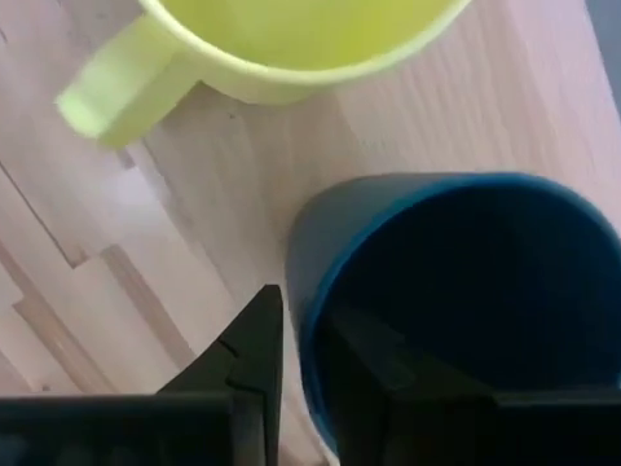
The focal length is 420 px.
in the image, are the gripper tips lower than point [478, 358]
No
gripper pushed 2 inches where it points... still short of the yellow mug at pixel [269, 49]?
Yes
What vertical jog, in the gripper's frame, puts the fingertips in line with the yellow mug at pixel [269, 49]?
Up 2.6 inches
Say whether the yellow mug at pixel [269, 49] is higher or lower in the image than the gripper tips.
Higher
